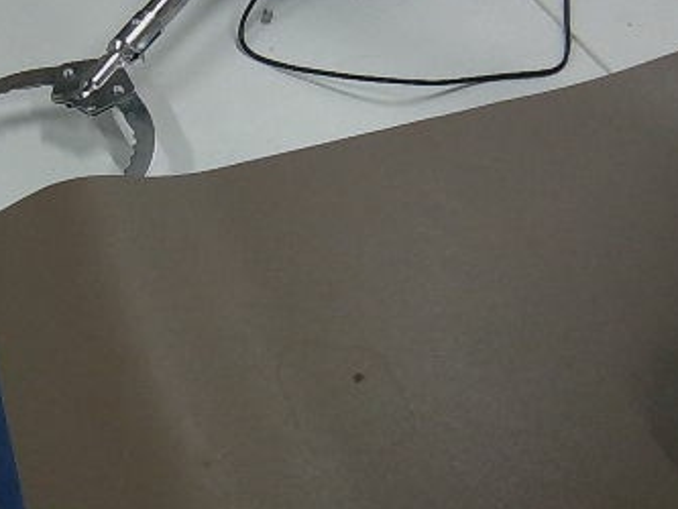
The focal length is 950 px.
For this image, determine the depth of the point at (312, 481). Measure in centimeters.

29.1 centimeters

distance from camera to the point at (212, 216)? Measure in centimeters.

36.6 centimeters

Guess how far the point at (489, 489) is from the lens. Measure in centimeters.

29.4 centimeters

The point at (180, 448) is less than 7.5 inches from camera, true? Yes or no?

no

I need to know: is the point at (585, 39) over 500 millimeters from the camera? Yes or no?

yes

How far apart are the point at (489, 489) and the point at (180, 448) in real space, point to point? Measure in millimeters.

96 millimeters

